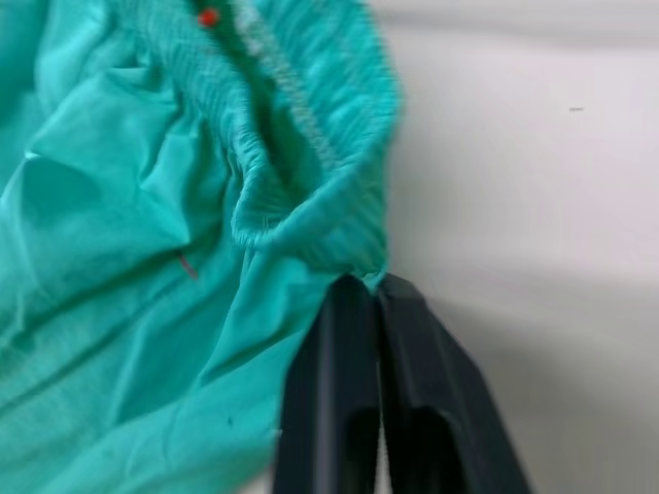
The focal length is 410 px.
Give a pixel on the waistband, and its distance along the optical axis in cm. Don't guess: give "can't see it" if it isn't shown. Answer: 309,221, 7.8 centimetres
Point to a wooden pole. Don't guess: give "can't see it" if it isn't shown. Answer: can't see it
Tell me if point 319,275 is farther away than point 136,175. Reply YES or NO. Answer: NO
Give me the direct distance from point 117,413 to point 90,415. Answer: 0.8 centimetres
